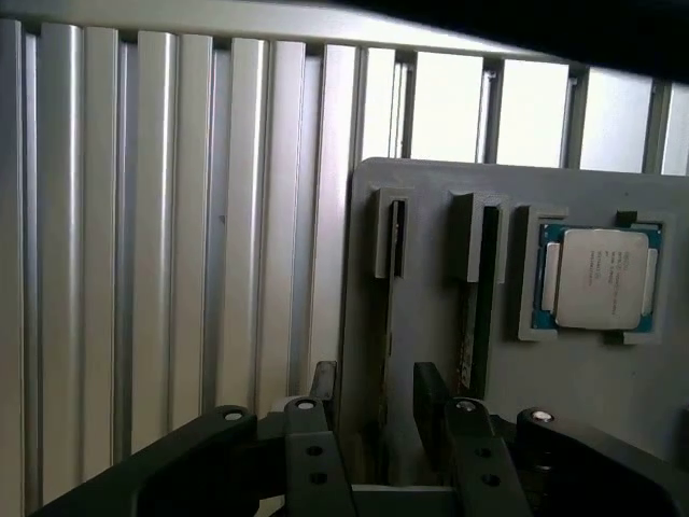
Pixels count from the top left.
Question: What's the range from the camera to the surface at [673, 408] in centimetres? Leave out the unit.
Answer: 19.9

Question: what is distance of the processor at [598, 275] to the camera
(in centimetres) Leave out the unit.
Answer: 17.7

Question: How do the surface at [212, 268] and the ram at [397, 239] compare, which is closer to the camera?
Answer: ram at [397, 239]

